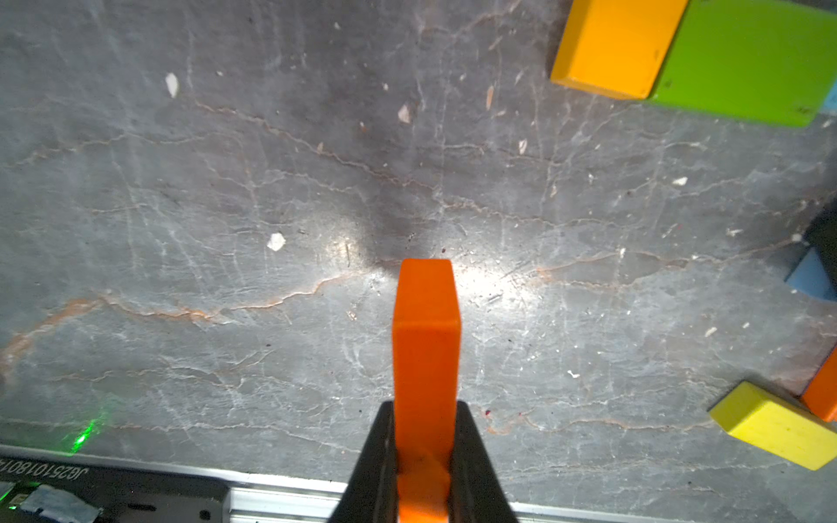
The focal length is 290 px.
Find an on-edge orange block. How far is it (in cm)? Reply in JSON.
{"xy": [617, 33], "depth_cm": 8.8}
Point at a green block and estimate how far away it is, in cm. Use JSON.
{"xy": [751, 60], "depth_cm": 9.3}
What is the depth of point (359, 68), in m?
0.10
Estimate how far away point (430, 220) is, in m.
0.12
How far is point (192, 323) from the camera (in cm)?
13.7
